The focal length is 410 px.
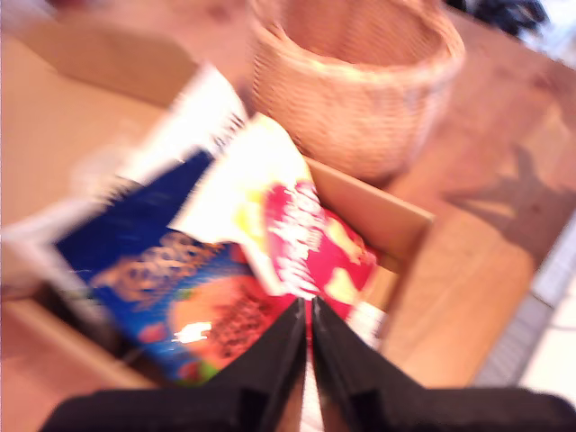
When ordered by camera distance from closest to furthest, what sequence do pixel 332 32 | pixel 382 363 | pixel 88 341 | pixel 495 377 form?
1. pixel 382 363
2. pixel 88 341
3. pixel 495 377
4. pixel 332 32

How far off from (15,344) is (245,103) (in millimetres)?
319

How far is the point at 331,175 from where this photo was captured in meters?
0.326

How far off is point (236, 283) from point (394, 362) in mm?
133

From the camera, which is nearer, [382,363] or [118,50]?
[382,363]

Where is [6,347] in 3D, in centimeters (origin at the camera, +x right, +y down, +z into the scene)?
(-19.5, 8.6, 27.7)

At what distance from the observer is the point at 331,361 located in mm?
90

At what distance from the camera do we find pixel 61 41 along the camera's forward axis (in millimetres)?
367

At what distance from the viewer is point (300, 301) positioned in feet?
0.413

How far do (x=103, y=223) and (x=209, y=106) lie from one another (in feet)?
0.376

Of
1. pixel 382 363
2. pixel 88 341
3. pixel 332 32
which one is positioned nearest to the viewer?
pixel 382 363

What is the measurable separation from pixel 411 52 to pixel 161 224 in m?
0.310

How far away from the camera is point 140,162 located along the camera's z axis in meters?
0.251

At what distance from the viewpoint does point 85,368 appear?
0.272 metres

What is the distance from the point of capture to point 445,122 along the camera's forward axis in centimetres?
47.6

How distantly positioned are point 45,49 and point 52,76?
25 mm

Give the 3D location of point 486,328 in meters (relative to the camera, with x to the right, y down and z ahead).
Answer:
(0.152, 0.086, 0.324)

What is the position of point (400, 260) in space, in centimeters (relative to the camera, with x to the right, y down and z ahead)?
(9.1, 3.4, 35.2)

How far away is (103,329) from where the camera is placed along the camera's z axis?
0.818 ft

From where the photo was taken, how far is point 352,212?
1.128 feet

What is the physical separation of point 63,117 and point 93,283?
0.631ft

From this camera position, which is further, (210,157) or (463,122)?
(463,122)

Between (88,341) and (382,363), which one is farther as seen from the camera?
(88,341)
